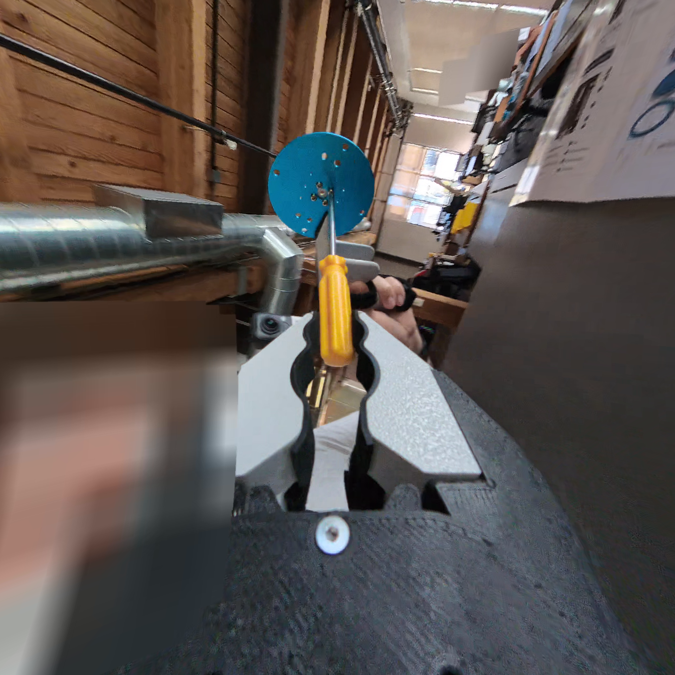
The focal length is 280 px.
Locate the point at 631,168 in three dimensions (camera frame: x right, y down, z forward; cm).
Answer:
(15.9, -9.1, 15.3)

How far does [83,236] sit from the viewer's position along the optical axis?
4.315 ft

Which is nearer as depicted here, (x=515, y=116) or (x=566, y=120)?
(x=566, y=120)

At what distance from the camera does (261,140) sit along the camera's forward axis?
3.079 m

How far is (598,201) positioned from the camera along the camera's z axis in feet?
0.575

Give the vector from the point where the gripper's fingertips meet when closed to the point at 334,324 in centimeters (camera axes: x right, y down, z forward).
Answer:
(0.0, 0.7, -1.5)

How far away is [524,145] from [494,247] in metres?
4.995

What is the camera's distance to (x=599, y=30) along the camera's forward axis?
21.5cm

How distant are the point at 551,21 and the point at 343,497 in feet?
13.685

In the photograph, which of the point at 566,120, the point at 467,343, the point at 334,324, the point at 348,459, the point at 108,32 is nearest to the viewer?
the point at 334,324

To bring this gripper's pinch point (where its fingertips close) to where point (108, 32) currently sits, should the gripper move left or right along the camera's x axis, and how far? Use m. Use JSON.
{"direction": "left", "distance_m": 1.412}

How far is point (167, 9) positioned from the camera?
76.07 inches

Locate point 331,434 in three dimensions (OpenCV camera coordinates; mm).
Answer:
(-10, 157, 460)

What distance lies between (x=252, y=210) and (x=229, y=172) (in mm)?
446

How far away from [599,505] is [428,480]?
10.1 centimetres

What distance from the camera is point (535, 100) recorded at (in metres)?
2.979

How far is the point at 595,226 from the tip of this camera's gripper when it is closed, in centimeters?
16.6

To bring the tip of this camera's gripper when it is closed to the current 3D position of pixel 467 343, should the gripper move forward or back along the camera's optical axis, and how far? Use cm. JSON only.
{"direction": "forward", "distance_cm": 21.2}

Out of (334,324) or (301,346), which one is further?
(334,324)

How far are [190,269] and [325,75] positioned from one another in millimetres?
3853

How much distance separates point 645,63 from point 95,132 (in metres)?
2.690

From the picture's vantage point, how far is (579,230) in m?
0.186

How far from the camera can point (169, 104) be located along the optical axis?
7.103 ft

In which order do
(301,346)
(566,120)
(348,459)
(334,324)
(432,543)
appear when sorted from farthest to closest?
(348,459), (566,120), (334,324), (301,346), (432,543)

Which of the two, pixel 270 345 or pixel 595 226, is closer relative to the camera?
pixel 270 345

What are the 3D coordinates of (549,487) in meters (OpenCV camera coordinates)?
(0.105, 0.074, 0.140)

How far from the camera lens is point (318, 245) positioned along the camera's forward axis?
24.5cm
